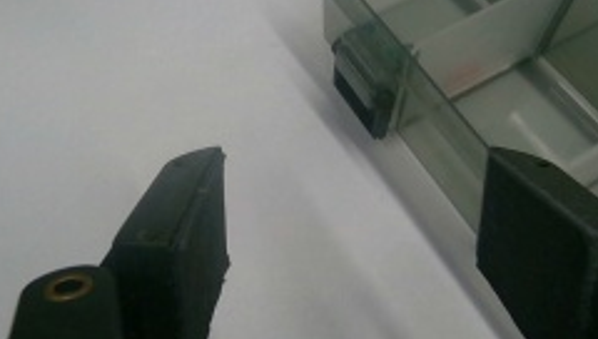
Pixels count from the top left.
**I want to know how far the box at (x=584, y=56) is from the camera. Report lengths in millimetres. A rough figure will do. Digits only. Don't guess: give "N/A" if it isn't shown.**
176

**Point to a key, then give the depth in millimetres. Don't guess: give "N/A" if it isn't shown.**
N/A

